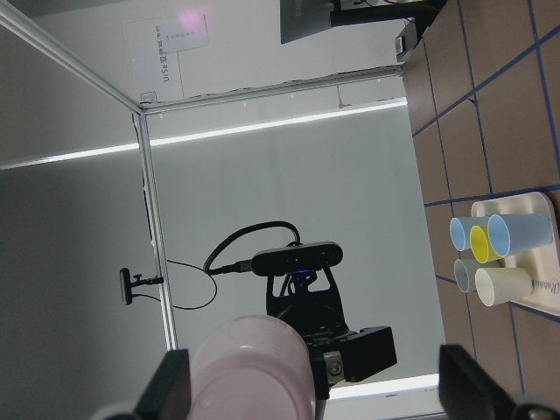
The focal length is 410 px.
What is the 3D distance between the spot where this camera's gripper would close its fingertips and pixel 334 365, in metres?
0.084

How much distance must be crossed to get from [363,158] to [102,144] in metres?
1.614

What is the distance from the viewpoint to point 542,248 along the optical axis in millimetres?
738

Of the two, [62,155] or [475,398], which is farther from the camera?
[62,155]

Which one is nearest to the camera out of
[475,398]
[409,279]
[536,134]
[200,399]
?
[475,398]

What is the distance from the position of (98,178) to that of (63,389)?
1.318m

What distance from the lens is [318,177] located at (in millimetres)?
2503

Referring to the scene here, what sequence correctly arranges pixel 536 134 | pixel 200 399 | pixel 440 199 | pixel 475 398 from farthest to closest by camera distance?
1. pixel 440 199
2. pixel 536 134
3. pixel 200 399
4. pixel 475 398

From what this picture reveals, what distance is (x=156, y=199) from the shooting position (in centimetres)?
139.4

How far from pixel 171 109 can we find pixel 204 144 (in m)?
1.138

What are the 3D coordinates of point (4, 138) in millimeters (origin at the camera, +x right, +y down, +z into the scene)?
(-1748, -451, 2555)

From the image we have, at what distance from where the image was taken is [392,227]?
2.472 m

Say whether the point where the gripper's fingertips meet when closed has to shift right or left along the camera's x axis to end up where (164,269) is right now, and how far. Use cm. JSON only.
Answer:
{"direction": "left", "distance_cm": 40.9}

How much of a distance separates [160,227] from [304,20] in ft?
2.666

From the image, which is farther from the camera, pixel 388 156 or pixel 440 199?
pixel 388 156

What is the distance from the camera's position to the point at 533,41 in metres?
0.677

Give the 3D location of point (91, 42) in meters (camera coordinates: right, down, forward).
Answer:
(-1.233, -1.086, 2.627)

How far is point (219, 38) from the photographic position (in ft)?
8.480

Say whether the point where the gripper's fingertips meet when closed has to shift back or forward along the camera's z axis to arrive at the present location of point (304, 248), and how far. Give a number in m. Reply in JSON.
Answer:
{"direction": "forward", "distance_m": 0.239}

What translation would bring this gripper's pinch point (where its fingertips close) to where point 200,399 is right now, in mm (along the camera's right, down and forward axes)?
(-56, 47, 64)

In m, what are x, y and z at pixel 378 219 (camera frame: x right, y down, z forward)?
(0.588, 0.056, 2.478)

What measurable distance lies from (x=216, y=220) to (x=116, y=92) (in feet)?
4.597

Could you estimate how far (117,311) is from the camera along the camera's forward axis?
2489mm

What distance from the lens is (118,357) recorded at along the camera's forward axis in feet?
8.135

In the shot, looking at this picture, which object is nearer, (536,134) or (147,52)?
(536,134)

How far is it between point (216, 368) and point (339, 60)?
2.557 metres

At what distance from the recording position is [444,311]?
1.334 metres
